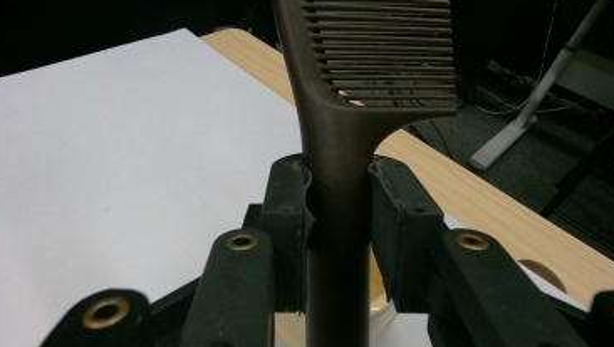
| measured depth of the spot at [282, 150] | 38.3 cm |
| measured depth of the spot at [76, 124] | 37.5 cm |
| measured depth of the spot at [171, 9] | 132.5 cm |
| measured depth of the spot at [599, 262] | 34.9 cm |
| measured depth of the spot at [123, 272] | 27.4 cm |
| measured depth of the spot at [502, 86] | 170.5 cm |
